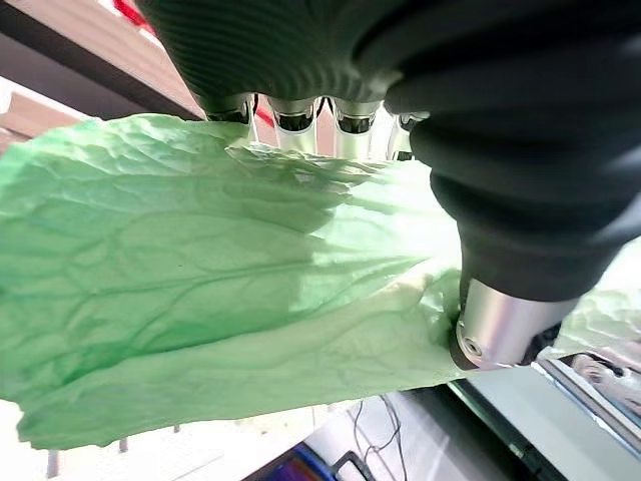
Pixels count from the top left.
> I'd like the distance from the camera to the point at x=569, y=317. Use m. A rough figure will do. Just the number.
0.12
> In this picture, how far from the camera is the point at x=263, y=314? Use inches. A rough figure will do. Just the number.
4
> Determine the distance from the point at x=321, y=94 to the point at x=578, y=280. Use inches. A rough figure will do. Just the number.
3
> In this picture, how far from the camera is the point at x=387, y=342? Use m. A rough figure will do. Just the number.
0.10
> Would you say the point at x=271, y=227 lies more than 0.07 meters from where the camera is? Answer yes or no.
Yes.
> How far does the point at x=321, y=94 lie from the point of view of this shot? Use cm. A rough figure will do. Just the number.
9
